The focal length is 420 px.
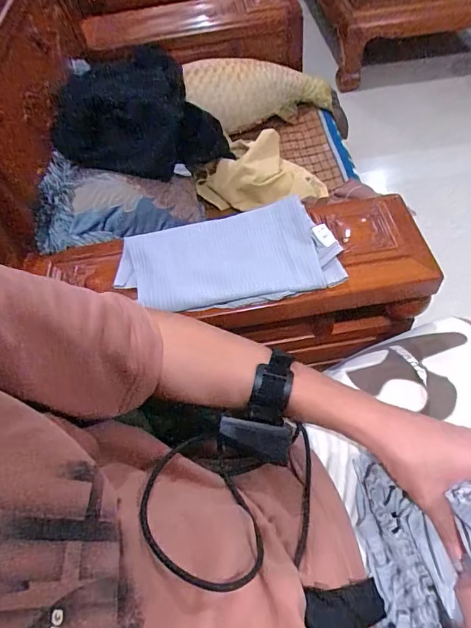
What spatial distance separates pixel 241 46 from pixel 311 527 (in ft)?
3.802

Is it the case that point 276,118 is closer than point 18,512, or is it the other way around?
point 18,512

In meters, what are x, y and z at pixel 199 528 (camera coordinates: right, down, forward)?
(-0.028, 0.169, 0.337)

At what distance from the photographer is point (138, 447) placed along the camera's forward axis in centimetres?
40.1

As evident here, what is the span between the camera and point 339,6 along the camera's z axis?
1.688 meters

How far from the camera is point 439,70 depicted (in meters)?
2.007

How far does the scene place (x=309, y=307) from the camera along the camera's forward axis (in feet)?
1.754

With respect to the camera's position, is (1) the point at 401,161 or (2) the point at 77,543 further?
(1) the point at 401,161

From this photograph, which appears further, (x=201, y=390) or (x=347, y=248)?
(x=347, y=248)

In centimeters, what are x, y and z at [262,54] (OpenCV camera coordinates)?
(7.3, -68.4, 107.8)

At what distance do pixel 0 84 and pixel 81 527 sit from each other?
0.779m

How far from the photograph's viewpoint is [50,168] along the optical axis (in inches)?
27.34

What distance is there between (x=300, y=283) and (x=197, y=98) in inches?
26.53

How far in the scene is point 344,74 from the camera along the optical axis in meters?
1.874

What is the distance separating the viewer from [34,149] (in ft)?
2.156

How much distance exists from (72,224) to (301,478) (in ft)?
1.593

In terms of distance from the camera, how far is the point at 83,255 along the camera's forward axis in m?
0.627

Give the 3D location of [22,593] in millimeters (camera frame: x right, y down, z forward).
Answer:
(-112, 147, 229)

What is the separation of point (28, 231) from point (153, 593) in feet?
1.635

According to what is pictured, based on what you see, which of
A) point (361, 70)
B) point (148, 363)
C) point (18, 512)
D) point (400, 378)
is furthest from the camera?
point (361, 70)

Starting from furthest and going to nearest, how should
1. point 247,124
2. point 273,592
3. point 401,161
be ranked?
point 401,161 → point 247,124 → point 273,592

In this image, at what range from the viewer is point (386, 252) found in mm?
542

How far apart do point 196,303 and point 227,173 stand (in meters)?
0.441
